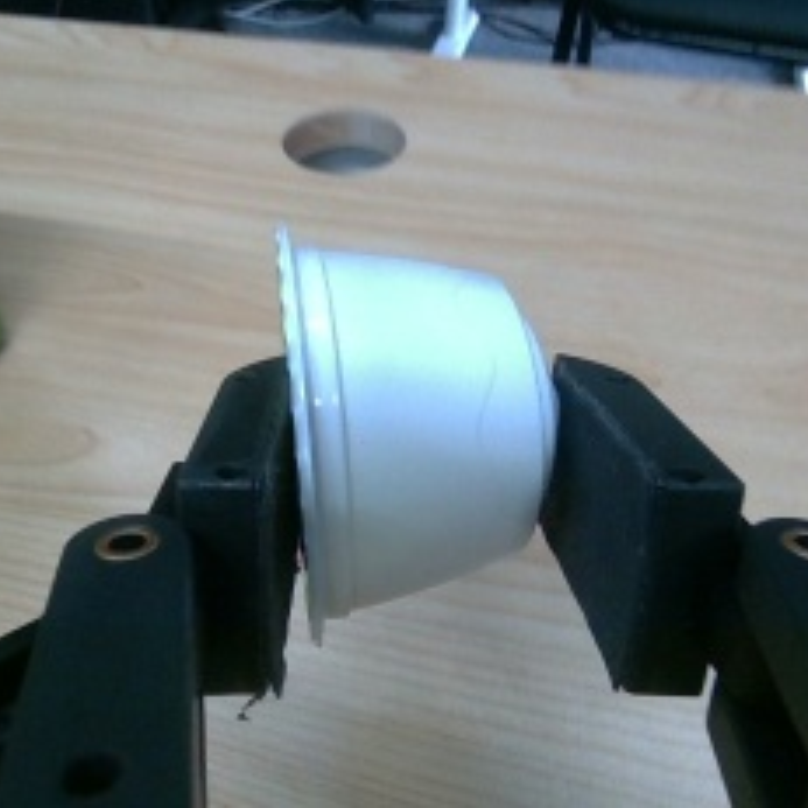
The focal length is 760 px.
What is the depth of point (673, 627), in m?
0.076
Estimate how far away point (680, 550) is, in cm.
7.2
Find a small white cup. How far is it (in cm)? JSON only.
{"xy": [424, 397], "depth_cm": 8.7}
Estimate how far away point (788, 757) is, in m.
0.064
